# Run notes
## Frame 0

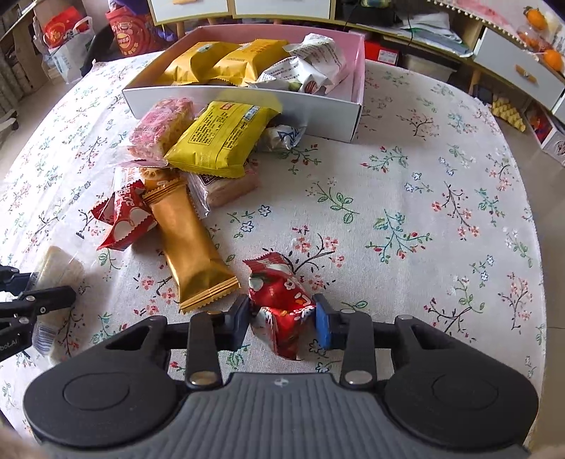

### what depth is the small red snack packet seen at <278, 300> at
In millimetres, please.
127 mm

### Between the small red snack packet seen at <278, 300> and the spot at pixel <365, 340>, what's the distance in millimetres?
59 mm

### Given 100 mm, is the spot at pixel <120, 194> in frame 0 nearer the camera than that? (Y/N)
N

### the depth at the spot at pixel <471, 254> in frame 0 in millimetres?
179 mm

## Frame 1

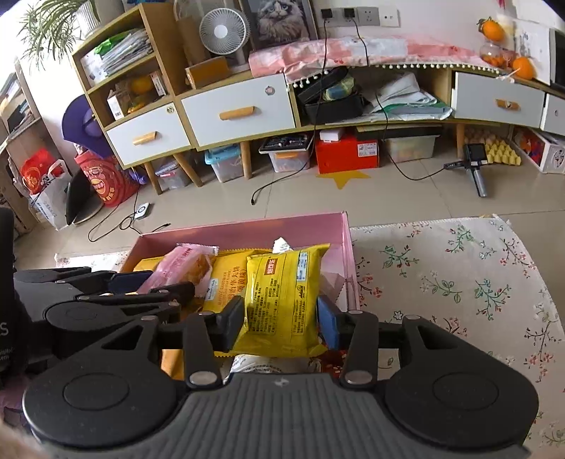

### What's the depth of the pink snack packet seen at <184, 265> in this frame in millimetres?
231 mm

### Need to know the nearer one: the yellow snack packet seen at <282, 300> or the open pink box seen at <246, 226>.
the yellow snack packet

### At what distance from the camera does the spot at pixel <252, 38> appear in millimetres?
772 mm

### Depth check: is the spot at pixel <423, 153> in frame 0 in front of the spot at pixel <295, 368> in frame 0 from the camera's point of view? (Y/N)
N

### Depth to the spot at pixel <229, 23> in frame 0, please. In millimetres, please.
825 mm

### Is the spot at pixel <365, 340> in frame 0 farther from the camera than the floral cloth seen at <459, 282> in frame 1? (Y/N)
N

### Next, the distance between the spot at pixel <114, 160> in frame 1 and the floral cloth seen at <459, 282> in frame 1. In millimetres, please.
1366 mm

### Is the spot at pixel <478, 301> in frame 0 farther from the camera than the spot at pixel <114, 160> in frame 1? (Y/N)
N

